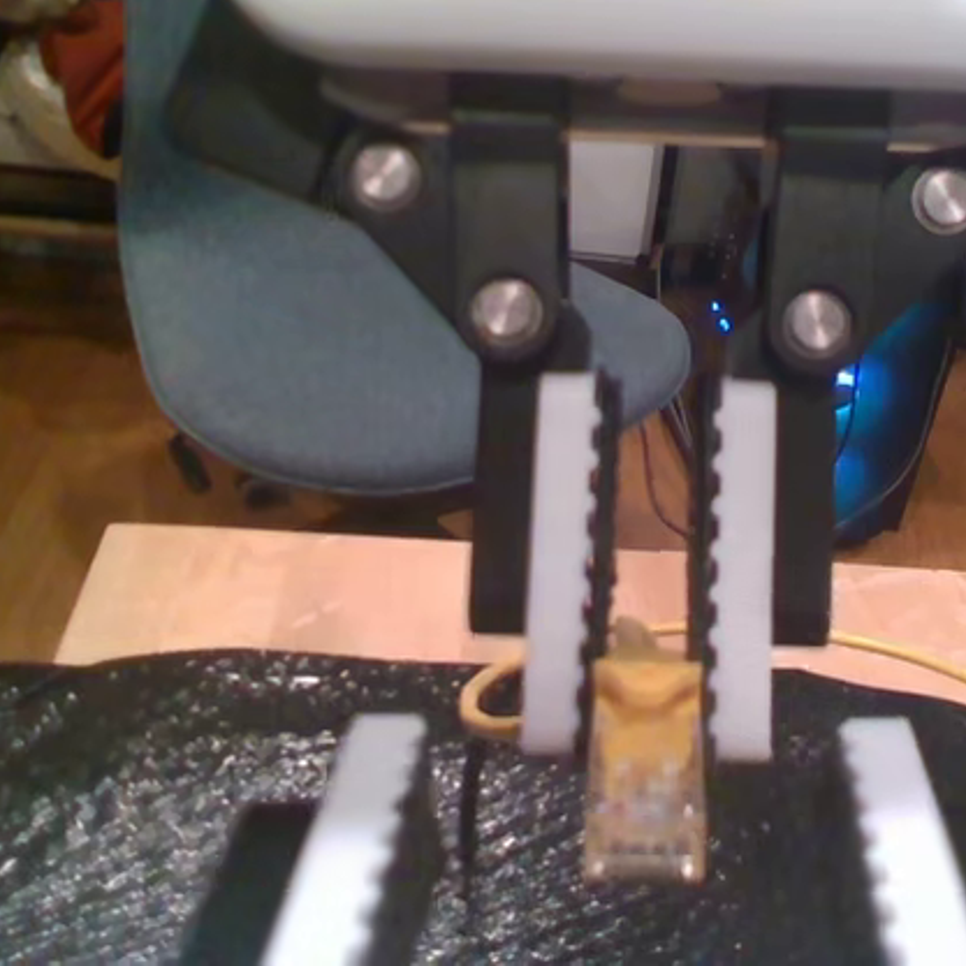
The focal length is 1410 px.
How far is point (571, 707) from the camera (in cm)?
15.6
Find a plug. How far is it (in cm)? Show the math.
Pixel: (649, 784)
Edge pixels: (592, 749), (703, 751)
Apparent size = sqrt((703 - 592)^2 + (751 - 749)^2) = 111 px
Real size: about 1.1 cm
Depth = focal length * real size / apparent size = 1410 * 1.1 / 111 = 14.0 cm
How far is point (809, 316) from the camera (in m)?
0.158
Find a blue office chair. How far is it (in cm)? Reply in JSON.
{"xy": [316, 341], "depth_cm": 133.9}
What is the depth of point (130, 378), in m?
2.095
